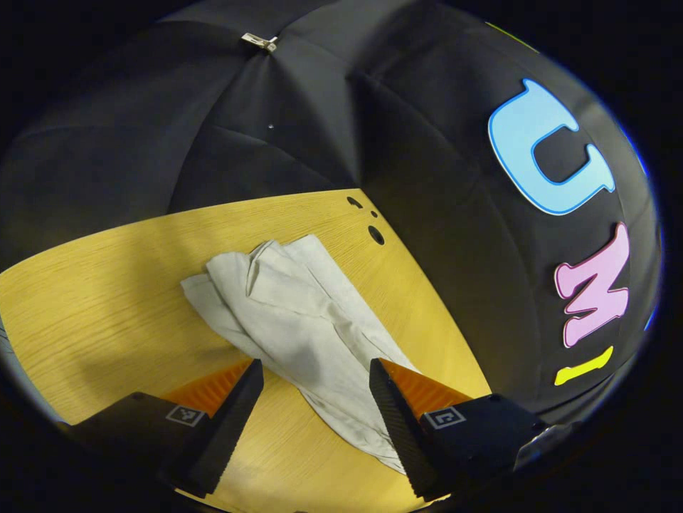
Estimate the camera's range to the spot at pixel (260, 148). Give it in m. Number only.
0.574
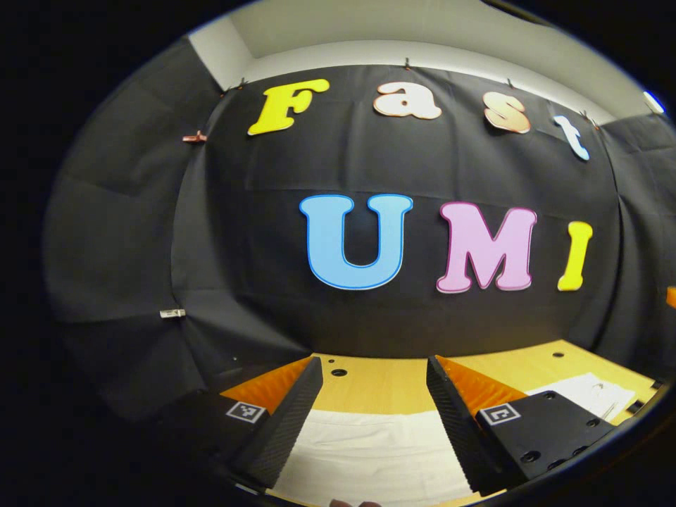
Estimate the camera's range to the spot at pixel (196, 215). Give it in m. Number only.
0.723
